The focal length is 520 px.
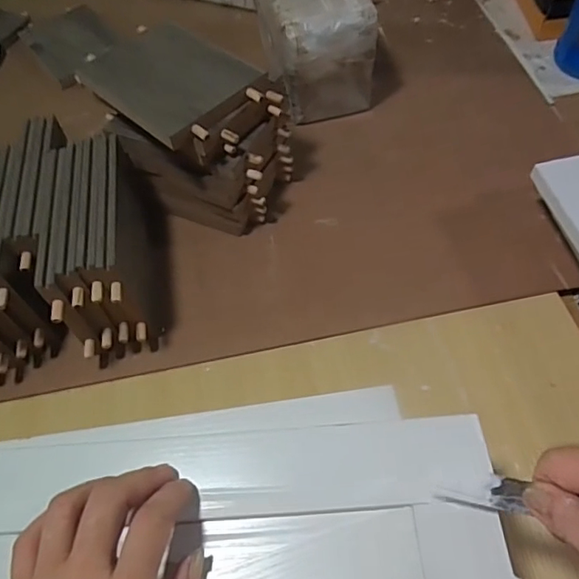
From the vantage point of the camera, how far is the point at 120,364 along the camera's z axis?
18.79 inches

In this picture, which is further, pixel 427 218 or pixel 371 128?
pixel 371 128

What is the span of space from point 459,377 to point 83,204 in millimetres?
352

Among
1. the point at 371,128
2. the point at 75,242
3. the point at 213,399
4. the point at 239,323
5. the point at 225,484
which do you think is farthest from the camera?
the point at 371,128

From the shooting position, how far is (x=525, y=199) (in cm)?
53.8

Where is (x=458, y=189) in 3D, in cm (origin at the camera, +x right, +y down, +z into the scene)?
(18.1, -10.7, 55.1)

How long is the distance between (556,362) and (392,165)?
26.7 cm

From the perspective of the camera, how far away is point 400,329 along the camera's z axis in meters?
0.481

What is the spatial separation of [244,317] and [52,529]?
267mm

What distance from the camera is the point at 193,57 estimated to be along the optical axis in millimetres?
487

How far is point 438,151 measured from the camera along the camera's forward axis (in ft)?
1.901

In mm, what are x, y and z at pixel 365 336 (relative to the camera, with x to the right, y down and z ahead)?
(71, 43, 479)

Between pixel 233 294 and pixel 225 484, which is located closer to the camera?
pixel 225 484

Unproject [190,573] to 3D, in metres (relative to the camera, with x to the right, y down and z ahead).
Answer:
(-0.052, 0.150, 0.273)

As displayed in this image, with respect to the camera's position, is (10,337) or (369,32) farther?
(369,32)

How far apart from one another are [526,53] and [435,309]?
1.467ft

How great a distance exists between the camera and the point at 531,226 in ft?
1.720

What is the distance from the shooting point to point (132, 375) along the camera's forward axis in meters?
0.473

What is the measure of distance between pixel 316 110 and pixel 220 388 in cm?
35.9

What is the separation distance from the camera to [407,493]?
30.1 cm

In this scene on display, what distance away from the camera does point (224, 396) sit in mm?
449

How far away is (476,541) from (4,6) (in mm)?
990

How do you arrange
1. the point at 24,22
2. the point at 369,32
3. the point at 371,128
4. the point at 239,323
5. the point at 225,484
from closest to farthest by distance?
the point at 225,484 < the point at 239,323 < the point at 369,32 < the point at 371,128 < the point at 24,22
